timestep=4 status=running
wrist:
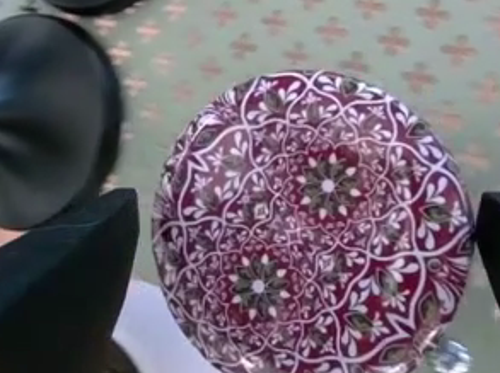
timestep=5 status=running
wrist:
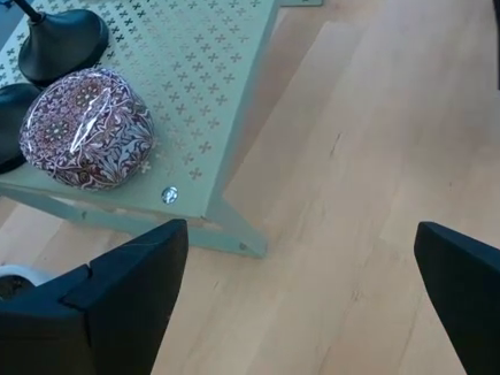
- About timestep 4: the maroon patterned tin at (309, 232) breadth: 2.4 in.
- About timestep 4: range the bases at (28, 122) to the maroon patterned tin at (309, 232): 3.5 in.
